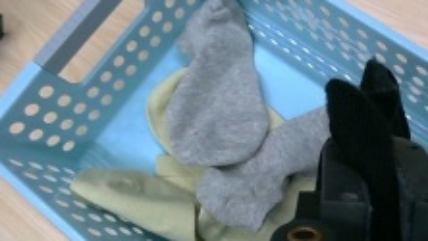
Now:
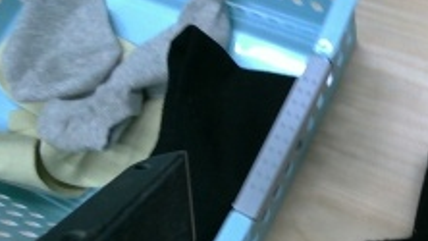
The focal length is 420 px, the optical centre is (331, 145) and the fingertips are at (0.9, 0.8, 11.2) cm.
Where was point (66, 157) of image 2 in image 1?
[216, 223]
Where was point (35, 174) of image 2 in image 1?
[193, 237]
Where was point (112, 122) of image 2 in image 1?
[269, 207]
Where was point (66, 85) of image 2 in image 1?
[224, 156]
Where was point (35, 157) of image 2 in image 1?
[195, 222]
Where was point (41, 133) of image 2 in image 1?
[202, 202]
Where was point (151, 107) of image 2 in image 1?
[293, 186]
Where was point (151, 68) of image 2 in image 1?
[304, 157]
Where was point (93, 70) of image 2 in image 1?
[244, 139]
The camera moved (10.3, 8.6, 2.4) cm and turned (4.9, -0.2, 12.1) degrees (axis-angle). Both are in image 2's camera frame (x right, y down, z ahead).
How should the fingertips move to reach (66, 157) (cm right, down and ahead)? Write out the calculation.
Match in image 1: (216, 223)
Lens distortion: small
Corrected for the turn = (216, 223) rotated by (-4.9, 0.2, -12.1) degrees = (238, 283)
Disparity in x = 238 - 66 = 172 px
Pixels from centre = 238 - 331 = -93 px
Depth = (focal length * move right - pixels from centre * move ahead) / disparity = (420 * 10.3 - (-93) * 2.4) / 172 = (4326 - (-223.2)) / 172 = 4549.2 / 172 = 26.4 cm
Right of the camera ~ -16.8 cm
Down from the camera ~ 0.7 cm
Offset = (right, down, depth) - fingertips = (-16.8, 0.7, 26.4) - (0.9, 0.8, 11.2) = (-17.7, -0.1, 15.2) cm
Would closing now pinch that exact spot? no
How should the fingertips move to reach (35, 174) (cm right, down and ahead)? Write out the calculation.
Match in image 1: (193, 237)
Lens distortion: small
Corrected for the turn = (193, 237) rotated by (-4.9, 0.2, -12.1) degrees = (218, 303)
Disparity in x = 218 - 35 = 183 px
Pixels from centre = 218 - 331 = -113 px
Depth = (focal length * move right - pixels from centre * move ahead) / disparity = (420 * 10.3 - (-113) * 2.4) / 183 = (4326 - (-271.2)) / 183 = 4597.2 / 183 = 25.1 cm
Right of the camera ~ -17.9 cm
Down from the camera ~ 1.7 cm
Offset = (right, down, depth) - fingertips = (-17.9, 1.7, 25.1) - (0.9, 0.8, 11.2) = (-18.8, 0.9, 13.9) cm
Would closing now pinch that exact spot? no
